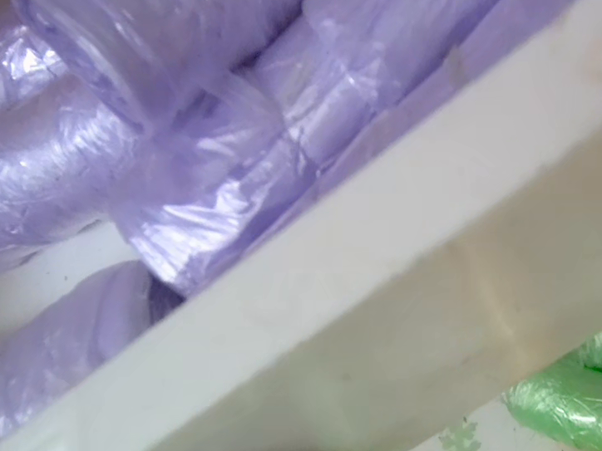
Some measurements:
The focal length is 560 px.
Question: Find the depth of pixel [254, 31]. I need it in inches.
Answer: 5.4 in

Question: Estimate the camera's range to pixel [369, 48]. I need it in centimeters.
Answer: 12.3 cm

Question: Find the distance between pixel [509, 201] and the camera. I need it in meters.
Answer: 0.057 m

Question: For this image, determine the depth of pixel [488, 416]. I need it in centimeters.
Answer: 25.7 cm

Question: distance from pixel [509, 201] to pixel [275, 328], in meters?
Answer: 0.030 m

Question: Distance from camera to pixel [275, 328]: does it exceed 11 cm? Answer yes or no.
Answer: no

